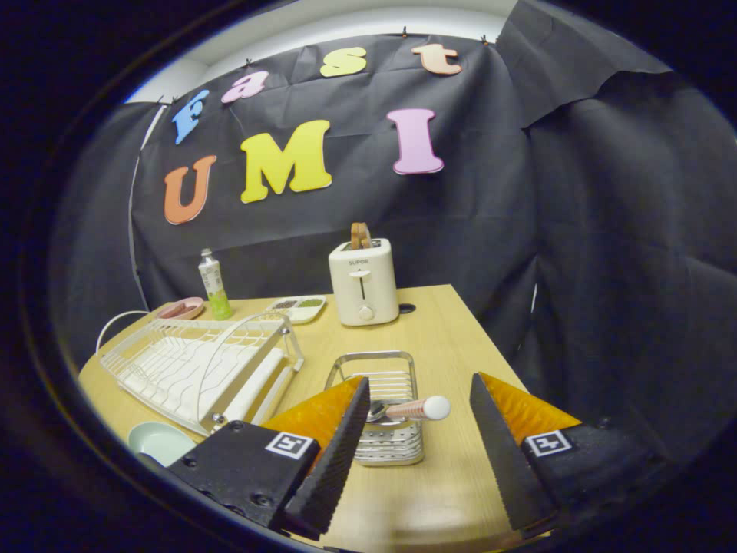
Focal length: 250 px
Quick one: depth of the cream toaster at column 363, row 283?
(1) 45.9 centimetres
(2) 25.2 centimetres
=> (1)
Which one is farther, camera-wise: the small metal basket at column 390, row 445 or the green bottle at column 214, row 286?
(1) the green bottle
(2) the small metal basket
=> (1)
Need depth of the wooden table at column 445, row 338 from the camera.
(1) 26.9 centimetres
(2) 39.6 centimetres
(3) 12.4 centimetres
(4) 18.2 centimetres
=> (2)
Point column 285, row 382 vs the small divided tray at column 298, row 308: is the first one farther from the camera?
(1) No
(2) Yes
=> (1)
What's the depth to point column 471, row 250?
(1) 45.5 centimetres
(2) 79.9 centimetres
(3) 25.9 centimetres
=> (2)
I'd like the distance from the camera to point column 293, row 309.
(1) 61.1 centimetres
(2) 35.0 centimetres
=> (1)
